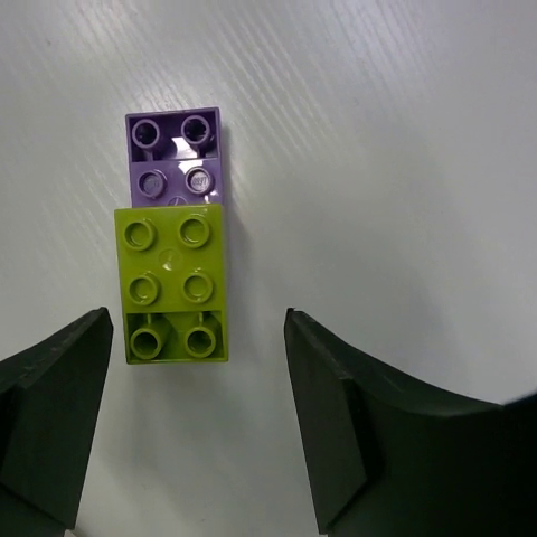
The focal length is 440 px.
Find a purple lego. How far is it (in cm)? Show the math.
Location: (173, 145)
Edges: (130, 161), (221, 155)
Size in the image = √((221 − 130)² + (161 − 155)²) = 91 px
Actual size ≈ 3.0 cm
Depth = focal length × actual size ÷ size in the image = 440 × 3.0 ÷ 91 = 14.5 cm
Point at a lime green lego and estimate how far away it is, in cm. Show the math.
Location: (171, 246)
Edges: (168, 207), (176, 361)
Size in the image = √((176 − 168)² + (361 − 207)²) = 154 px
Actual size ≈ 4.8 cm
Depth = focal length × actual size ÷ size in the image = 440 × 4.8 ÷ 154 = 13.7 cm
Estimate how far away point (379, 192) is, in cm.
15.9
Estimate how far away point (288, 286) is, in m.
0.166
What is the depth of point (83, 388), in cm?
12.1
